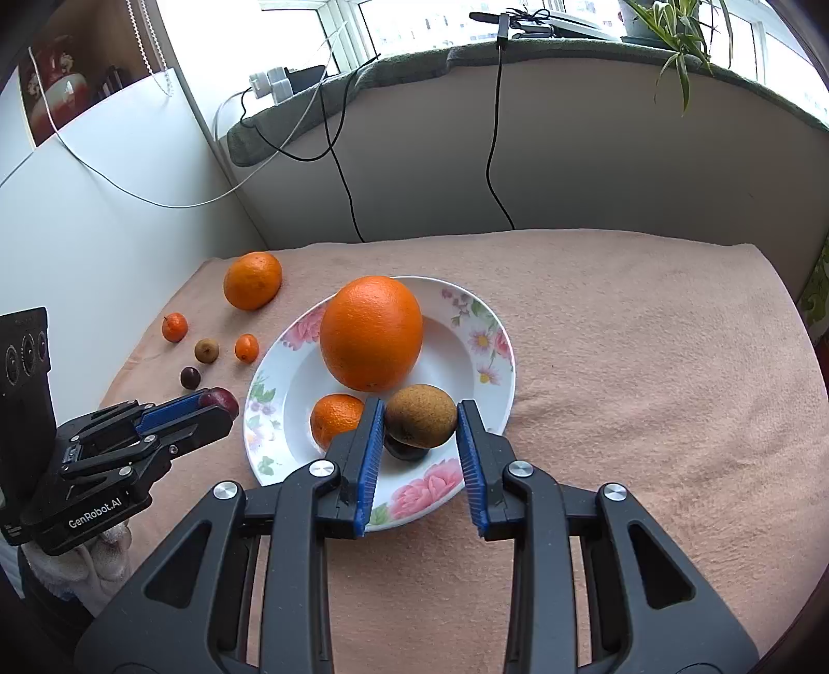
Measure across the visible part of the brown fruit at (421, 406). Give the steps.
Real size: about 2.3 cm
Opposite edges: (415, 446), (426, 384)
Size in the image = sqrt((426 - 415)^2 + (446 - 384)^2) = 63 px
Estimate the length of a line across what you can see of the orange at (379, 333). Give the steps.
Real size: about 6.1 cm
Opposite edges: (319, 333), (422, 333)
Size in the image = 422 - 319 = 103 px
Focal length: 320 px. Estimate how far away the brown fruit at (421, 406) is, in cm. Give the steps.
Depth = focal length * real size / size in the image = 320 * 2.3 / 63 = 11.7 cm
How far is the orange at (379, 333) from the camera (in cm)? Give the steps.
Depth = focal length * real size / size in the image = 320 * 6.1 / 103 = 19.0 cm
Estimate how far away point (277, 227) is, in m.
0.569
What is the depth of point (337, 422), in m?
0.165
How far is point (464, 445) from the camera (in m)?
0.097
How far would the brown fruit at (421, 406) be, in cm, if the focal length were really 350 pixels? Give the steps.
Depth = focal length * real size / size in the image = 350 * 2.3 / 63 = 12.8 cm
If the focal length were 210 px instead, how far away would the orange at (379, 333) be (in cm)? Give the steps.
Depth = focal length * real size / size in the image = 210 * 6.1 / 103 = 12.4 cm
